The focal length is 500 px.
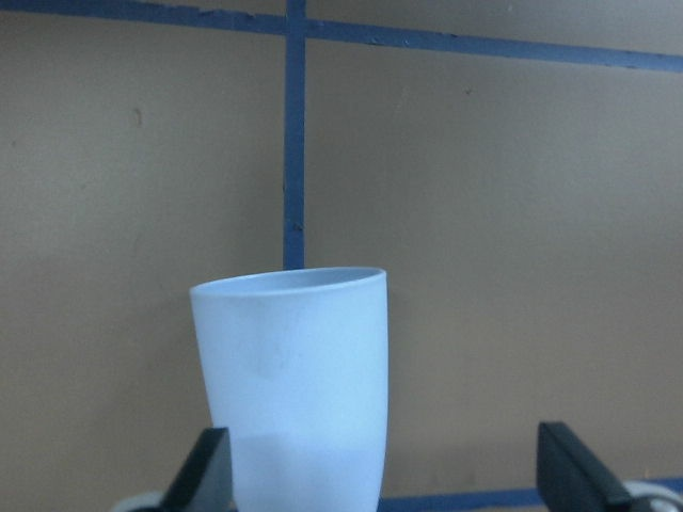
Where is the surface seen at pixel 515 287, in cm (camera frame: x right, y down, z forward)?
(9.2, 1.6, 26.3)

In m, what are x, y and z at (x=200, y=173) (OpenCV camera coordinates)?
(-0.068, -0.040, 0.236)

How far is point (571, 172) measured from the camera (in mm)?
271

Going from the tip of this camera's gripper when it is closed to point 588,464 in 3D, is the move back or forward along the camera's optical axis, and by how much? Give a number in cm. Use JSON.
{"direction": "back", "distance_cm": 4.2}

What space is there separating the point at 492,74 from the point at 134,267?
20.7 centimetres

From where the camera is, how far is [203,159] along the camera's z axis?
237mm

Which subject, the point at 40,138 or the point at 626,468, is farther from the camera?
the point at 626,468

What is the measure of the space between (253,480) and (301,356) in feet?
0.169

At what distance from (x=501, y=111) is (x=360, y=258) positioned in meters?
0.111

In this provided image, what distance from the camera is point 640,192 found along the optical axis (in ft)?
0.914

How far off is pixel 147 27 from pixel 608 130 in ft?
0.813

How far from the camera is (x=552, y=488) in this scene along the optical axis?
13.5 cm

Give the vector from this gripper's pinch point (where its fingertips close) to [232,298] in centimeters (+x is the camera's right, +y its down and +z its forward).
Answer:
(-5.1, -4.4, 1.3)

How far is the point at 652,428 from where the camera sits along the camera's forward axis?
0.274m

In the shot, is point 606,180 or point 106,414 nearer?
point 106,414

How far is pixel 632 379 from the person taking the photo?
0.895ft

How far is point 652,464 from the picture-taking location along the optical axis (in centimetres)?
27.3

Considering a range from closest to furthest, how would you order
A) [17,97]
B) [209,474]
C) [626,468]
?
[209,474] < [17,97] < [626,468]

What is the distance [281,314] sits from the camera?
0.169 metres

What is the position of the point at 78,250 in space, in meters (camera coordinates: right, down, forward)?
(-0.120, -0.003, 0.225)

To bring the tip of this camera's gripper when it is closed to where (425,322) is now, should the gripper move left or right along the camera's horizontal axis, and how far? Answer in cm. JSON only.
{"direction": "right", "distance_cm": 3.0}

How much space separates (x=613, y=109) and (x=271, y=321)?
0.760 feet

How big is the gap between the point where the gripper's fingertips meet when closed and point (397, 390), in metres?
0.091

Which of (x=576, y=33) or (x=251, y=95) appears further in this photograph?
(x=576, y=33)

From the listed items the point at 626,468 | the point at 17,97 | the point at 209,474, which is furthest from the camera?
the point at 626,468

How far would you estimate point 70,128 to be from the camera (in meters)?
0.227

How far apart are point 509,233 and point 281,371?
0.502 feet
